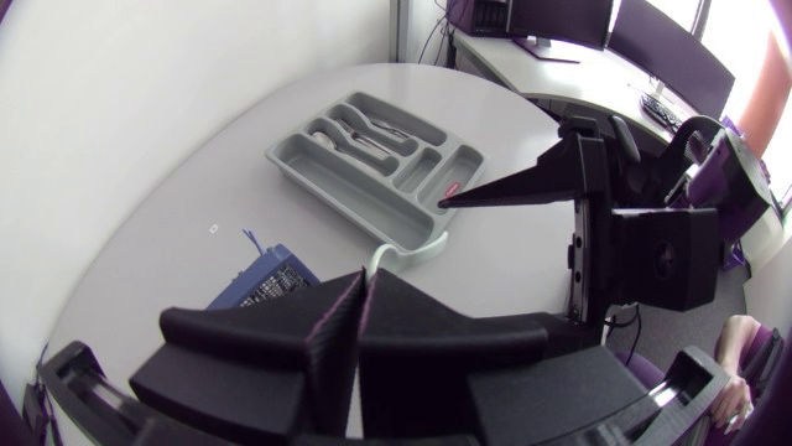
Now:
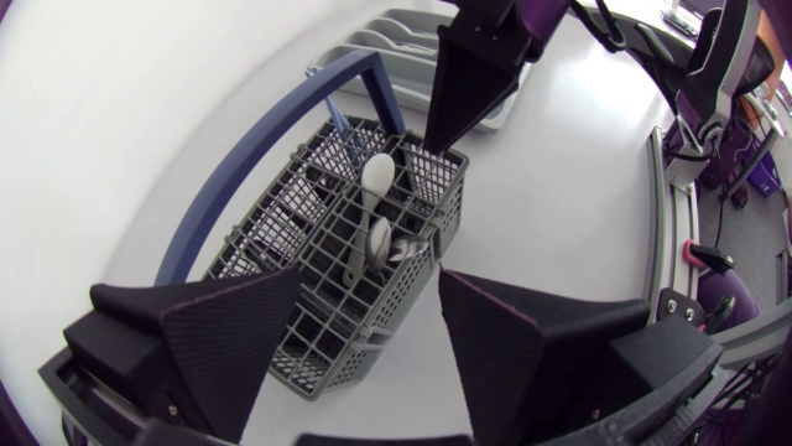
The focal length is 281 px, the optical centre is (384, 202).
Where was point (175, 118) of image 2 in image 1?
[144, 165]
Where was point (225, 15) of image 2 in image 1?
[202, 68]
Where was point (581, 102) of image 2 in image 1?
[515, 226]
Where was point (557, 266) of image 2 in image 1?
hidden
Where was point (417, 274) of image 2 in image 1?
hidden
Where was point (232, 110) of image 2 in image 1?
[196, 169]
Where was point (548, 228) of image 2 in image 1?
hidden
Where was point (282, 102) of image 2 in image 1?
[217, 304]
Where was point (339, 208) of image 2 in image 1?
hidden
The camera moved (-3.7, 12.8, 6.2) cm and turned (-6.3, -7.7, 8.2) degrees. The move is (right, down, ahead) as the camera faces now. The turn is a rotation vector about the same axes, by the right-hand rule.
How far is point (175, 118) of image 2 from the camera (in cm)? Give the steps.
Match in image 1: (144, 165)
Lens distortion: too large to triangulate
Depth by eye ≈ 50.2 cm
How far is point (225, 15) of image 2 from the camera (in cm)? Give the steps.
Match in image 1: (202, 68)
Lens distortion: too large to triangulate
Depth by eye ≈ 49.5 cm
